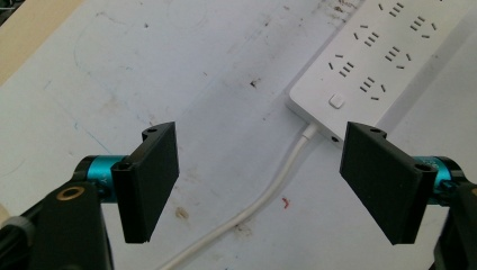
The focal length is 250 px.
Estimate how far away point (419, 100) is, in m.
0.264
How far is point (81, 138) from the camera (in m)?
0.288
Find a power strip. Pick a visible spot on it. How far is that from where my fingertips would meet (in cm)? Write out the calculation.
Where the fingertips would meet: pixel (259, 151), depth ≈ 11.4 cm
Power strip: pixel (350, 87), depth ≈ 24.3 cm
Ahead = object depth − fingertip depth = 24.3 − 11.4 = 12.9 cm
Right of the fingertips ≈ 10.2 cm
Down from the fingertips ≈ -5.5 cm
Distance = √(ahead² + right² + down²) = √(12.9² + 10.2² + (-5.5)²) = 17.3 cm
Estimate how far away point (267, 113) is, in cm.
27.5
